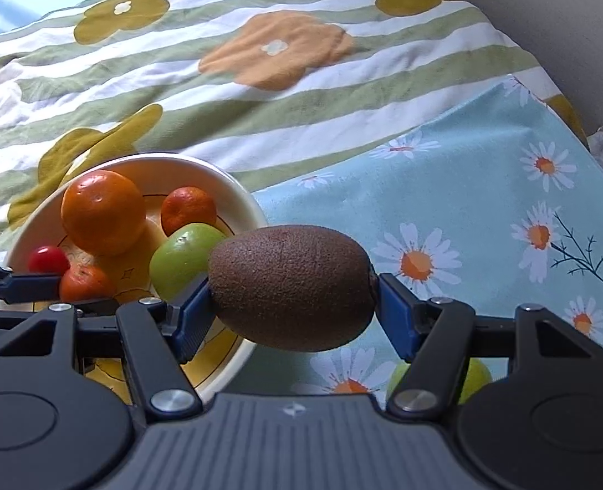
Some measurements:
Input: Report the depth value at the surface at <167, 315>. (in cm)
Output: It's 10.2 cm away.
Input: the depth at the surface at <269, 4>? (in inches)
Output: It's roughly 31.6 in from the lens.
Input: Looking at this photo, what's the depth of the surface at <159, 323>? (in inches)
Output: The depth is 3.9 in.
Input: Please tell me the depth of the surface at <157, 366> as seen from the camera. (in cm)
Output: Maybe 7.1 cm.
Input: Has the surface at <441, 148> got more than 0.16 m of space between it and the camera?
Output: yes
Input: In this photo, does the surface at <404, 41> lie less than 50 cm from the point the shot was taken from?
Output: no
